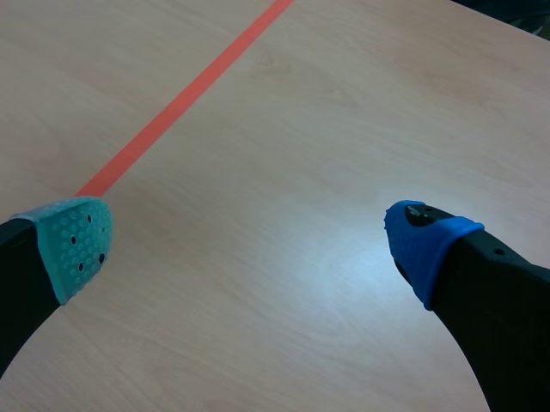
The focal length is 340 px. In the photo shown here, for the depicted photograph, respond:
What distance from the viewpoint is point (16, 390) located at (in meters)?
0.229

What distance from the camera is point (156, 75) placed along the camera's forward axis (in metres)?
0.375

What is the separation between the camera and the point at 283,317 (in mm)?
272

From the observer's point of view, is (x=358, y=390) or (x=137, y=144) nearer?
(x=358, y=390)

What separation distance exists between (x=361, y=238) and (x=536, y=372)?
0.828 ft

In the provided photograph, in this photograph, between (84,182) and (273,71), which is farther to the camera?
(273,71)

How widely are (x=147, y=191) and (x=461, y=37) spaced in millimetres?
472

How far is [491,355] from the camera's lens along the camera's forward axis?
0.239 feet

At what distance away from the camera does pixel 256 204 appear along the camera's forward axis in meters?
0.316

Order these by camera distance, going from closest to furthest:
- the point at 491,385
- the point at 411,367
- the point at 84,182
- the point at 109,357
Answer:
the point at 491,385
the point at 109,357
the point at 411,367
the point at 84,182

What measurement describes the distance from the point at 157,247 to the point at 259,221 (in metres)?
0.091

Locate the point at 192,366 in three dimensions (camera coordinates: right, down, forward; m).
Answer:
(-0.066, 0.120, 0.248)

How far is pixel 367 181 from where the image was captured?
0.342 metres

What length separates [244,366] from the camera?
0.252 metres

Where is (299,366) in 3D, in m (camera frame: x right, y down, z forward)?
(0.015, 0.125, 0.256)

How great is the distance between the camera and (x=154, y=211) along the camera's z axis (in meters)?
0.301

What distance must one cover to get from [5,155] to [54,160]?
4.4 cm

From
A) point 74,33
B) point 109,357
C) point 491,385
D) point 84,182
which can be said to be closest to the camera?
point 491,385

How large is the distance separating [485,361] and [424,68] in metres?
0.440

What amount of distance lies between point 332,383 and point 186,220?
7.09 inches

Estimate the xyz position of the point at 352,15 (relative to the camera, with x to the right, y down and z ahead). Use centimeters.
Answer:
(10.2, -26.7, 46.9)

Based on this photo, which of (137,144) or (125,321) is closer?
(125,321)

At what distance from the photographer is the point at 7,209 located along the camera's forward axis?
0.286 meters
